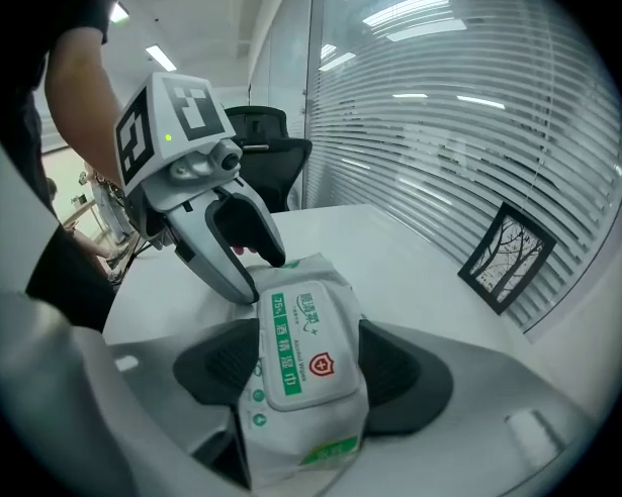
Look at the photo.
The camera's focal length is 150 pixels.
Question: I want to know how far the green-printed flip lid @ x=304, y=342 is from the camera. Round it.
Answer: 0.11 meters

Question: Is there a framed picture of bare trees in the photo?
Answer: Yes, a dark-framed picture of bare trees stands on the right.

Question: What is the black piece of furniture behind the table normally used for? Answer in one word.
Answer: Sitting

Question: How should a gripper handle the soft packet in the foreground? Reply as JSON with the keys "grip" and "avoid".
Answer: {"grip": "hold it gently by both sides", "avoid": "squeezing it hard or popping the lid open"}

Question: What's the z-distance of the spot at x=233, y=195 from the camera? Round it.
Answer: 0.14 meters

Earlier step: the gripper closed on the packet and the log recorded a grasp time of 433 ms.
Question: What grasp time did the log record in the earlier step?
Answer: 433 ms

